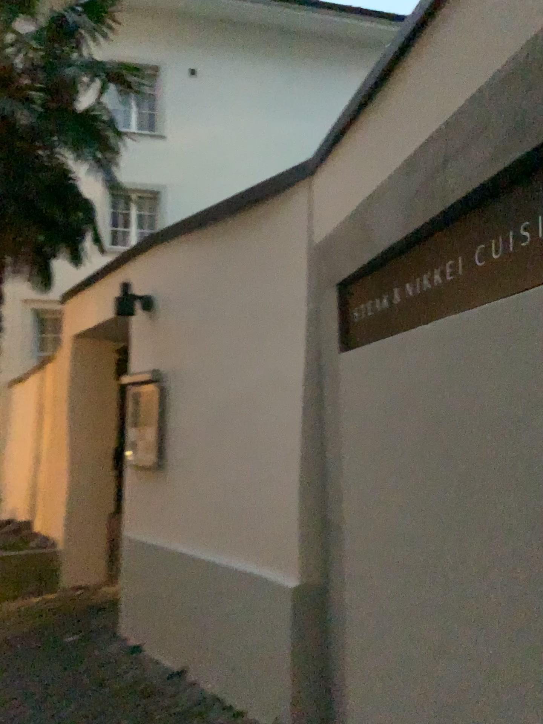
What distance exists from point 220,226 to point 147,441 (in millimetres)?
1353

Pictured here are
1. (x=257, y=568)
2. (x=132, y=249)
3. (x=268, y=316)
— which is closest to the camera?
(x=257, y=568)

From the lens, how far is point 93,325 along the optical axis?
16.1 ft

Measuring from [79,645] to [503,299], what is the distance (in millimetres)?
3404

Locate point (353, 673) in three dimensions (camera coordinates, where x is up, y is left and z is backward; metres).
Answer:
(-1.16, -0.30, -2.20)

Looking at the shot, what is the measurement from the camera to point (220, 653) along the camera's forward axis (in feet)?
9.51

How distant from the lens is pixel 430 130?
170cm

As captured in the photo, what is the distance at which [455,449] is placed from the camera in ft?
5.09

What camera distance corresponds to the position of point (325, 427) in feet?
8.52

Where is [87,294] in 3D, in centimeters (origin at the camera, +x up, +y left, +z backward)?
(48, 148, -490)

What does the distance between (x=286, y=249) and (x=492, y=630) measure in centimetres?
196

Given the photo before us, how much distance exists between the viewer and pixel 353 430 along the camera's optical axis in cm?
225

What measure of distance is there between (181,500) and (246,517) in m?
0.60

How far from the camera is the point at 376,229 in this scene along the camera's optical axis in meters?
2.10

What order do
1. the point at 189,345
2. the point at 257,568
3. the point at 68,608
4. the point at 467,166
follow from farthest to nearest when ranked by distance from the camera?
the point at 68,608 > the point at 189,345 > the point at 257,568 > the point at 467,166

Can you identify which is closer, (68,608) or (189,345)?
(189,345)

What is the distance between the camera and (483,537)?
1.43 metres

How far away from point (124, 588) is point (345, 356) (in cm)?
235

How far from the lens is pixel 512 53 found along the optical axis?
1341 mm

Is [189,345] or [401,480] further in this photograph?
[189,345]

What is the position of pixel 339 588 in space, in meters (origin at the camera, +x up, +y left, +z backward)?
(-0.92, -0.27, -2.37)

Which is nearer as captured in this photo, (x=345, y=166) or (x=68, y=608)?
(x=345, y=166)

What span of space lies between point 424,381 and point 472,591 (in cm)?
56
